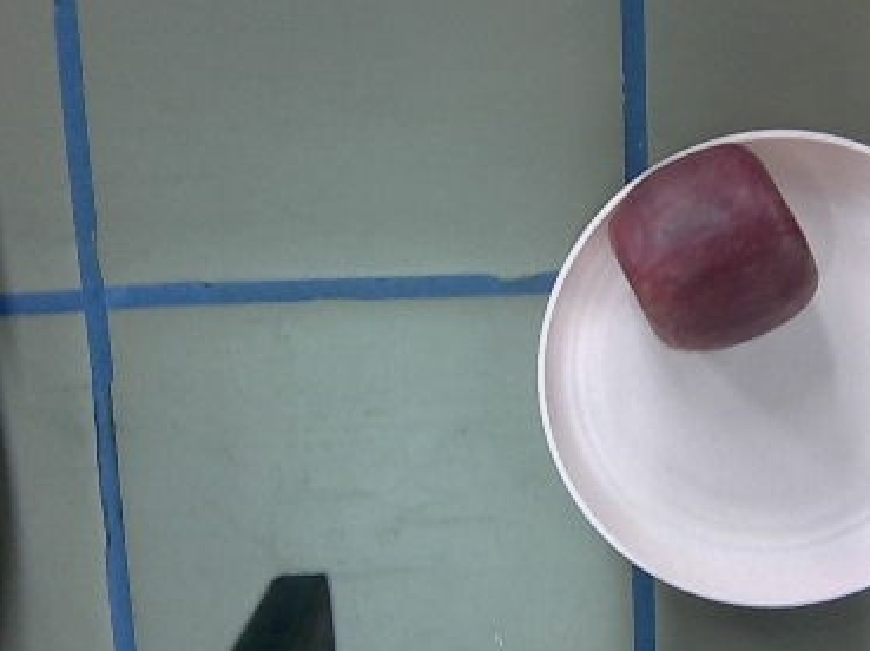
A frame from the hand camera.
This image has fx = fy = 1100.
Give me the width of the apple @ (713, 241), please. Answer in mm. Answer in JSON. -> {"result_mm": 65}
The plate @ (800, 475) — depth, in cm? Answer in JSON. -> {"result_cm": 48.1}
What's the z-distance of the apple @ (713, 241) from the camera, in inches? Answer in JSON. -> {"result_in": 15.6}
